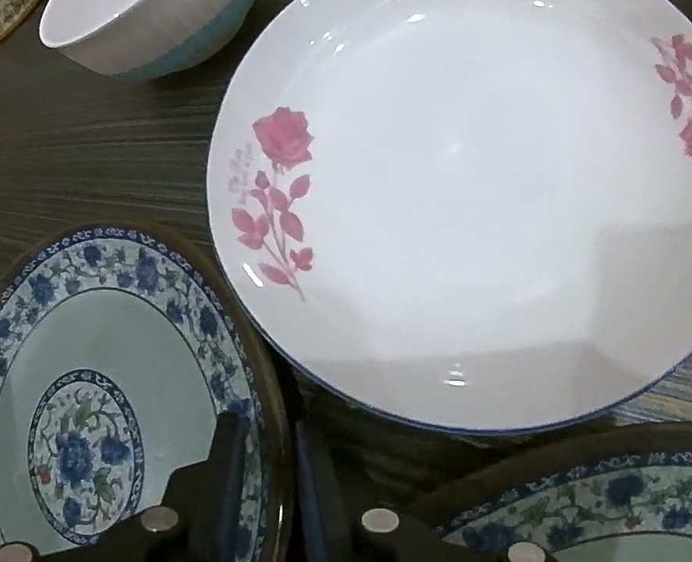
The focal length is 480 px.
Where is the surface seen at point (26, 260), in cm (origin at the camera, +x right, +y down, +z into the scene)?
(-13.6, -1.0, 17.3)

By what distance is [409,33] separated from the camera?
15.4 centimetres

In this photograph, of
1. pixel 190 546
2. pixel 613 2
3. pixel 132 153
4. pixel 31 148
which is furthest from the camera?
pixel 31 148

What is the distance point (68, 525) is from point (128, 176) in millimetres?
154

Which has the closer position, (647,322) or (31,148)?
(647,322)

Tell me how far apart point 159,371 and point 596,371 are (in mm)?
129

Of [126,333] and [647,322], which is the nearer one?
[647,322]

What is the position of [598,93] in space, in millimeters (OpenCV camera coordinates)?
(81, -58, 128)

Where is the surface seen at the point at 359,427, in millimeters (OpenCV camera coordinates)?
(5, 41, 132)

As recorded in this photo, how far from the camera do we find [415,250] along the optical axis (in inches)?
5.42

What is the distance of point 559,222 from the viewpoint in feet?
0.408

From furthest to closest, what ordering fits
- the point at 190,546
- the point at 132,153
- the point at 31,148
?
the point at 31,148 > the point at 132,153 > the point at 190,546

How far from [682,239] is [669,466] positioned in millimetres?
57

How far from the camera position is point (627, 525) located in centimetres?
9.5

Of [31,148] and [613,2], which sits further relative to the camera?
[31,148]

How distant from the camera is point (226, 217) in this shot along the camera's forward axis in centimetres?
13.6

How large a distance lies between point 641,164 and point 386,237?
0.265ft

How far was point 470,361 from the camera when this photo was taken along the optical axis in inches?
4.61

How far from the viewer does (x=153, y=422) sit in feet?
0.470

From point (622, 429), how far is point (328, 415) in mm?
82

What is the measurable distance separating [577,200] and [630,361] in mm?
49

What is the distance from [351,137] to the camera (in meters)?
0.153

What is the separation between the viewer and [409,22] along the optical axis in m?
0.153
